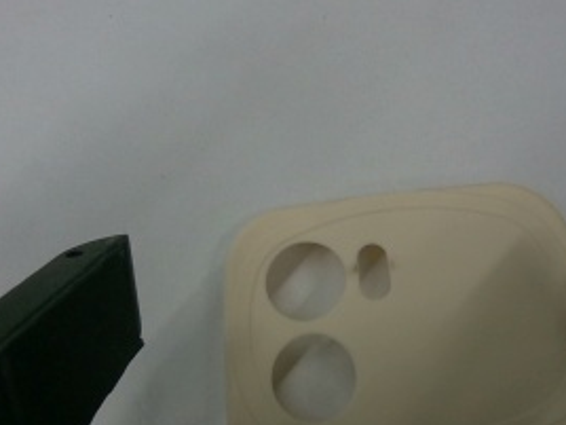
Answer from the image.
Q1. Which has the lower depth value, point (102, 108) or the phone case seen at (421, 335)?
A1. the phone case seen at (421, 335)

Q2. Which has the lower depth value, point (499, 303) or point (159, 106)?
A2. point (499, 303)

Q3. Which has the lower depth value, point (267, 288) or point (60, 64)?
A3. point (267, 288)

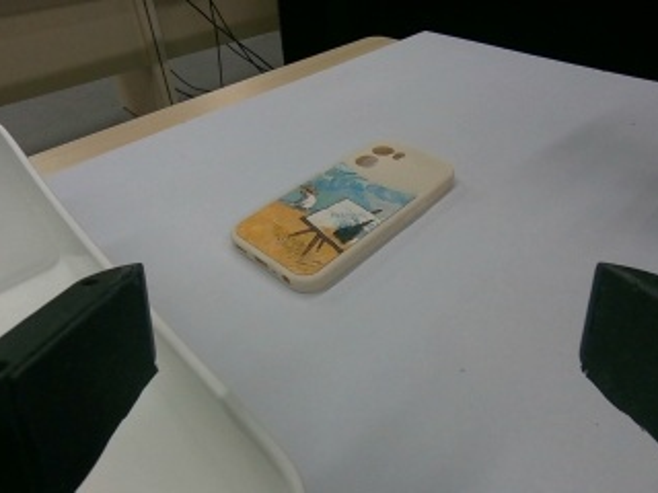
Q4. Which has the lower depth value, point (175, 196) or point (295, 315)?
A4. point (295, 315)

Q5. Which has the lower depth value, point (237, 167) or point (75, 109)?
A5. point (237, 167)

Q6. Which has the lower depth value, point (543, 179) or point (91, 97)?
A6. point (543, 179)

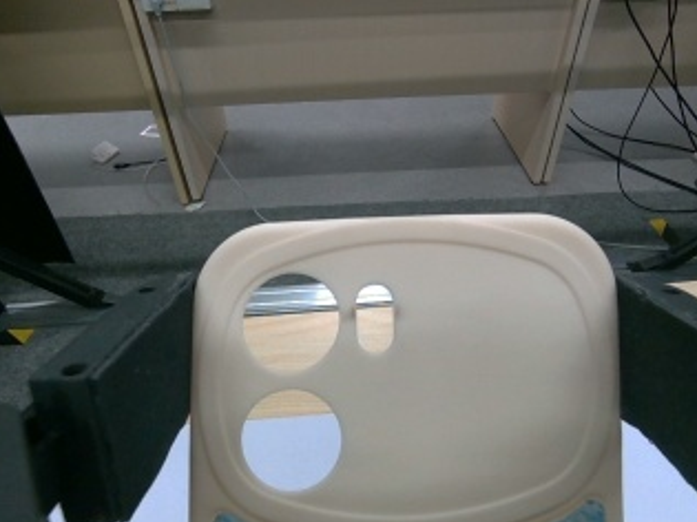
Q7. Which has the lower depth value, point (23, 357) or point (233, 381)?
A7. point (233, 381)

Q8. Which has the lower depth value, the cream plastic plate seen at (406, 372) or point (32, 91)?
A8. the cream plastic plate seen at (406, 372)

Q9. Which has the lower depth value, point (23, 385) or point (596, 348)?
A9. point (596, 348)

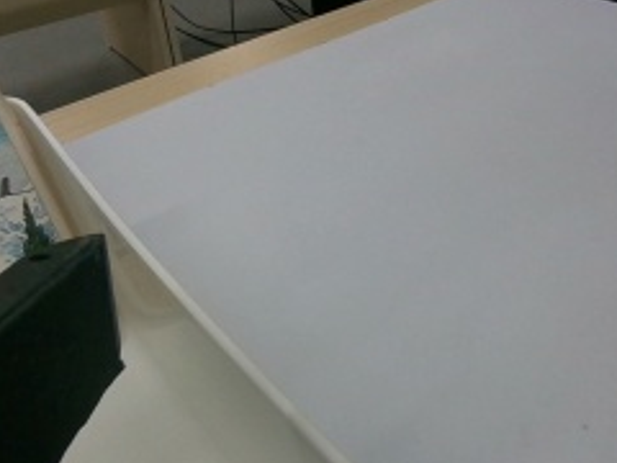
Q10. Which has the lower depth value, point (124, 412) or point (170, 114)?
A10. point (124, 412)

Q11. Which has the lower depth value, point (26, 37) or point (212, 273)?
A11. point (212, 273)

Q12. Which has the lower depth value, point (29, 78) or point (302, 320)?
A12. point (302, 320)

